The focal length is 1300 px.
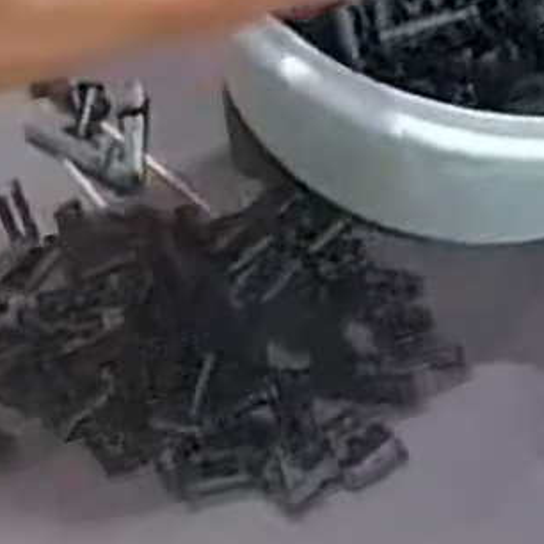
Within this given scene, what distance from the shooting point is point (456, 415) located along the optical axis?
1.101 feet

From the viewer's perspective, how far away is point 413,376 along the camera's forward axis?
34.0 cm

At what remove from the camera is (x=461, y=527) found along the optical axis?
12.67 inches

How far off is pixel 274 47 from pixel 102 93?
9.5 centimetres

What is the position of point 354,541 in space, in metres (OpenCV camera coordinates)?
(0.020, 0.065, 0.320)

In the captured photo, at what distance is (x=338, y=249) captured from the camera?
353 millimetres

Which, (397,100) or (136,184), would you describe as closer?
(397,100)

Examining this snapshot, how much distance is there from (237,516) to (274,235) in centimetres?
7.8

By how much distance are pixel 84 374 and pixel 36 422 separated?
0.056 feet

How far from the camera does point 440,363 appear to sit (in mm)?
342

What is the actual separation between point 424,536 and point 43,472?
9.4 cm

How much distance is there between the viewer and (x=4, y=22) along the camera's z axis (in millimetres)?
226

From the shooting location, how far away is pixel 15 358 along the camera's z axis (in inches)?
13.38

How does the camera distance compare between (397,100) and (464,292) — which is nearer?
(397,100)

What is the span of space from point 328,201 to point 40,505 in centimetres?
11.2

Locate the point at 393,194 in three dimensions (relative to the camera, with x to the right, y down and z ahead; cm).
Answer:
(3.1, -2.0, 33.7)

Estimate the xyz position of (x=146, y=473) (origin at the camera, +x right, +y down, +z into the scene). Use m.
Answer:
(-0.031, 0.050, 0.327)

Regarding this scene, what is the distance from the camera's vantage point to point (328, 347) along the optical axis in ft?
1.12

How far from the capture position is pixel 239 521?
32.2 cm

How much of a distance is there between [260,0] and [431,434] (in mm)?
134
